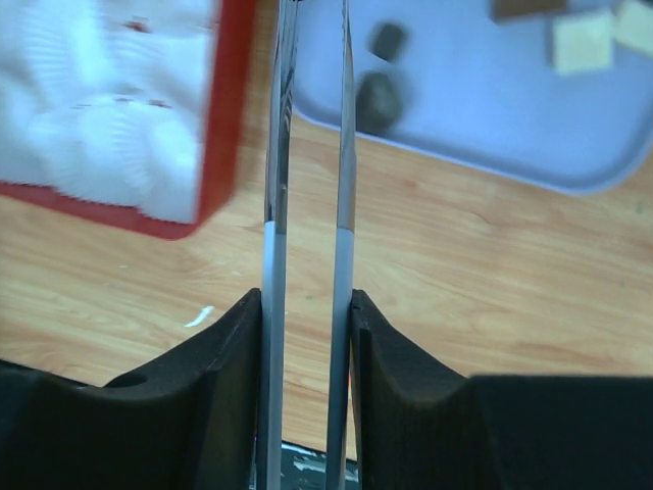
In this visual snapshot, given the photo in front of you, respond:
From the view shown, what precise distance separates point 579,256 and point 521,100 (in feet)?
0.369

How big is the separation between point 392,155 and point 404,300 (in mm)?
108

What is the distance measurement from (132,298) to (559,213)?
1.080 ft

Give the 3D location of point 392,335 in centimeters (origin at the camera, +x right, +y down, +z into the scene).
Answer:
(1.5, 2.1, 10.2)

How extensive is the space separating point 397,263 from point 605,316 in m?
0.149

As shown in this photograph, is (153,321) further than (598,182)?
Yes

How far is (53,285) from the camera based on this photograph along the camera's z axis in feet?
1.222

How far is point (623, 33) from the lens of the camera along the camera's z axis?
8.74 inches

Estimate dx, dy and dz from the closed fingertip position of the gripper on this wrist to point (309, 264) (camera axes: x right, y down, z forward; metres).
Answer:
(-0.006, -0.004, 0.176)

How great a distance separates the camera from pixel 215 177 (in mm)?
269

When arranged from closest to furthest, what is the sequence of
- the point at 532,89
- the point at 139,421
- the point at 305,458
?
the point at 139,421 → the point at 532,89 → the point at 305,458

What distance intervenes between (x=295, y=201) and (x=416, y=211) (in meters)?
0.084

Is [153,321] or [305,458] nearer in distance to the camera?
[153,321]

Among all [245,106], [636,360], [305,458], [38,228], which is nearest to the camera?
[245,106]

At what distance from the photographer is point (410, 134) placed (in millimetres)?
273

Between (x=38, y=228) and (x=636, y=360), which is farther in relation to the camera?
(x=38, y=228)

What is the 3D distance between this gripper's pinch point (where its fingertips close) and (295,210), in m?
0.167

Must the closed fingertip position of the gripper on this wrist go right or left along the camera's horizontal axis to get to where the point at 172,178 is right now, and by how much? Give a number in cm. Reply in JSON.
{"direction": "left", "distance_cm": 9.5}

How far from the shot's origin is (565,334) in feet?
1.033

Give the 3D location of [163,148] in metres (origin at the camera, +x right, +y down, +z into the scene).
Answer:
(-0.104, -0.062, 0.280)

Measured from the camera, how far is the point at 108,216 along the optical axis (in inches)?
11.07

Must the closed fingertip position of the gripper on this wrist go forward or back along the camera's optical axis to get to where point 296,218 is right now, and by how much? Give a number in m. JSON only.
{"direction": "forward", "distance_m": 0.163}

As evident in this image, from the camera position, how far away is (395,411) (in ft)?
0.211

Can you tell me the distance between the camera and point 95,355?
39.8 cm

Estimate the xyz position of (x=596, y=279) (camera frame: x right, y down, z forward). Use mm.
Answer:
(182, 23, 295)

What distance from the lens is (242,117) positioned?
287 millimetres

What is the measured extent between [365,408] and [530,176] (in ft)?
0.703
